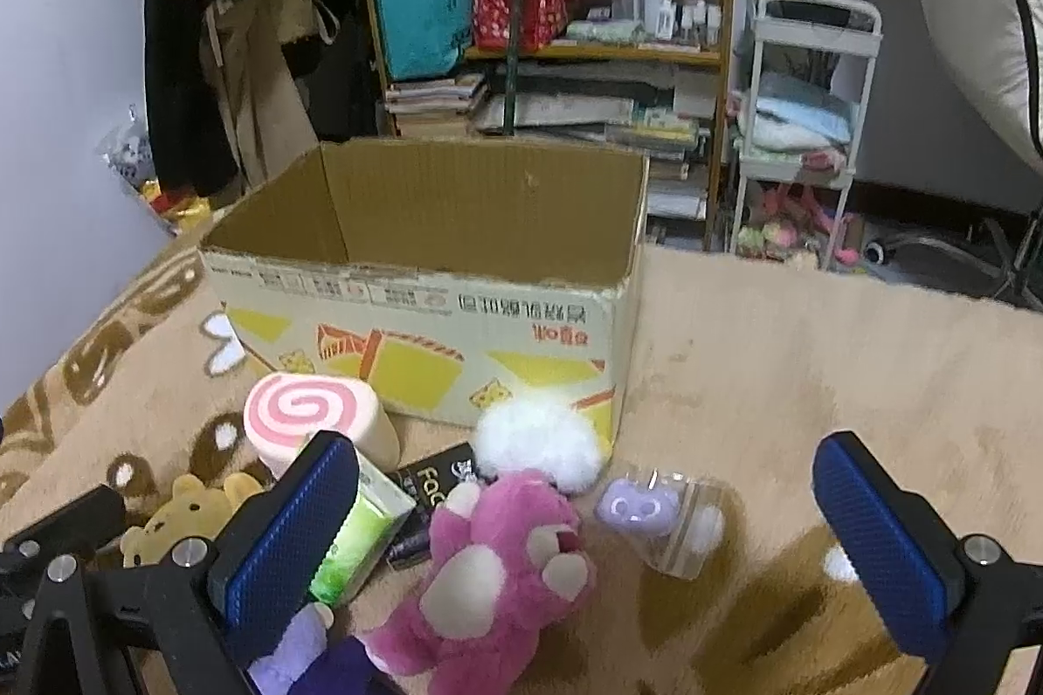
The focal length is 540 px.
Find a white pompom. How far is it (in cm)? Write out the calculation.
Location: (536, 439)
Endpoints: (476, 426), (604, 449)
Apparent size = √((604 − 476)² + (449 − 426)²) = 130 px
Actual size ≈ 6.2 cm
Distance = focal length × actual size ÷ apparent size = 540 × 6.2 ÷ 130 = 25.8 cm
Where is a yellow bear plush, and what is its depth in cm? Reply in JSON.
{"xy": [179, 517], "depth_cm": 20.0}
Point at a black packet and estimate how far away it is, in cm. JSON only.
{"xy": [434, 494], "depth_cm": 24.1}
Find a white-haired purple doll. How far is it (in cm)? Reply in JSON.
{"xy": [326, 670], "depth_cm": 16.0}
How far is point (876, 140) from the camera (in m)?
1.158
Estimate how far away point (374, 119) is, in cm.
111.7
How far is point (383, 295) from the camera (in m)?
0.240
